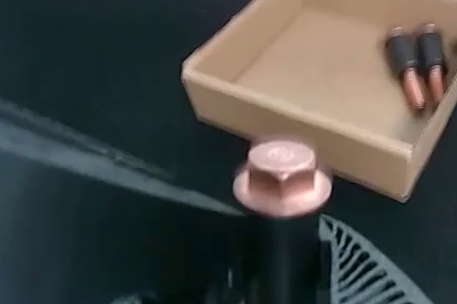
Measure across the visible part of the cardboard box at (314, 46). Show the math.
Real size ≈ 16.4 cm
Edge pixels: (236, 15), (455, 103)
Apparent size = √((455 - 236)² + (103 - 15)²) = 236 px
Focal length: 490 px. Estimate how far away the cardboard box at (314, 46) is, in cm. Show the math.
Distance from the camera = focal length × real size / apparent size = 490 × 16.4 / 236 = 34.1 cm
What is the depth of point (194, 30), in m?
0.424
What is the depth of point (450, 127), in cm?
32.2
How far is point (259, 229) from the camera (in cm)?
11.4
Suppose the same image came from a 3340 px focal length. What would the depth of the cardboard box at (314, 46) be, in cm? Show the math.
Distance from the camera = focal length × real size / apparent size = 3340 × 16.4 / 236 = 232.1 cm
